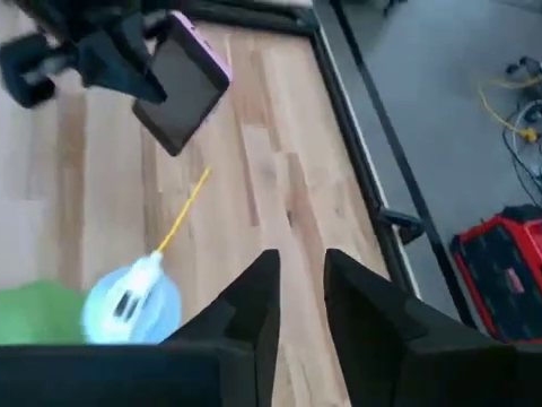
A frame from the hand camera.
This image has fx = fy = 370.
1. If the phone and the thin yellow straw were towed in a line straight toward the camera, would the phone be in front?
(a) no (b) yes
(b)
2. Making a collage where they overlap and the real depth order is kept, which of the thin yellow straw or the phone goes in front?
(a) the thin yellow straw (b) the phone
(b)
